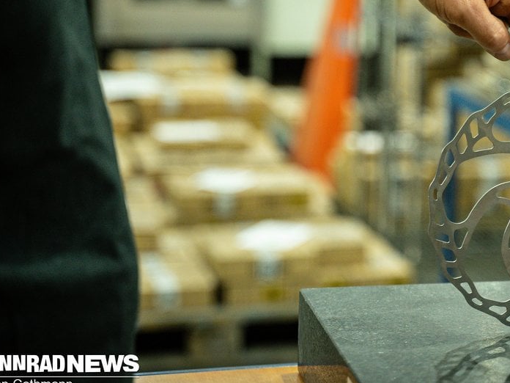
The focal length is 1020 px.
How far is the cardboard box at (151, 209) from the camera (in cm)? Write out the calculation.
Edges: (134, 176), (153, 248)
Physical size ≈ 25.2 cm
Apparent size = √((153 - 134)² + (248 - 176)²) = 74 px
Depth = focal length · physical size / apparent size = 1020 · 25.2 / 74 = 347.4 cm
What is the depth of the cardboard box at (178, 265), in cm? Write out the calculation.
Edges: (173, 230), (173, 309)
Physical size ≈ 23.6 cm
Apparent size = 309 - 230 = 79 px
Depth = focal length · physical size / apparent size = 1020 · 23.6 / 79 = 304.7 cm
